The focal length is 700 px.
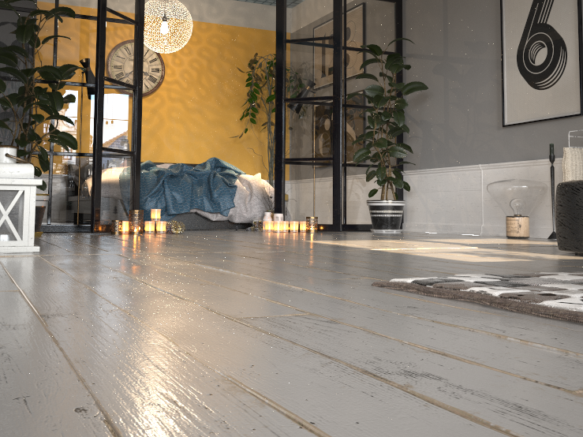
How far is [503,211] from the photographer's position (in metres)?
5.25

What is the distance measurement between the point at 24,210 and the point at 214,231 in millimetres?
3301

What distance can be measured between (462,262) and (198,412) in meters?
2.16

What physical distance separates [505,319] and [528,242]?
345 cm

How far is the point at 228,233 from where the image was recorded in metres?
5.92

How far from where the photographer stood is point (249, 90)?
8.99m

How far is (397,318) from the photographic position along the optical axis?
1.29 metres

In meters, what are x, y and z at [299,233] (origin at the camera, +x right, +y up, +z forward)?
(0.07, -0.12, 6.10)

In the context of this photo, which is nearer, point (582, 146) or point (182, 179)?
point (582, 146)

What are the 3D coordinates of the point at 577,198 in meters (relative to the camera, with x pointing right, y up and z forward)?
(1.26, 0.09, 3.10)

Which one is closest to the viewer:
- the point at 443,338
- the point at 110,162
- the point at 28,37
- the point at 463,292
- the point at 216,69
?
the point at 443,338

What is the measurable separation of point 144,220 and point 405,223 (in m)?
2.53

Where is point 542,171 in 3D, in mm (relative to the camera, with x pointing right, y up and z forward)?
(1912, 360, 5328)

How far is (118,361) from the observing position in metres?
0.91

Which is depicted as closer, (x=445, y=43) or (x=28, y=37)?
(x=28, y=37)

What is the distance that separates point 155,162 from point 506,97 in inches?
177

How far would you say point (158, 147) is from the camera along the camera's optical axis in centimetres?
864

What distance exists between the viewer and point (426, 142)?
665 cm

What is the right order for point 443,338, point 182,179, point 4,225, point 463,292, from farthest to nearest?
point 182,179 → point 4,225 → point 463,292 → point 443,338

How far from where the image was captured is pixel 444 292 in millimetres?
1577

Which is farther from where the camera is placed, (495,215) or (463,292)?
(495,215)

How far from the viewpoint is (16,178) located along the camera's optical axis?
3046 mm

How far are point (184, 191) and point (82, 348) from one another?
5.57 meters
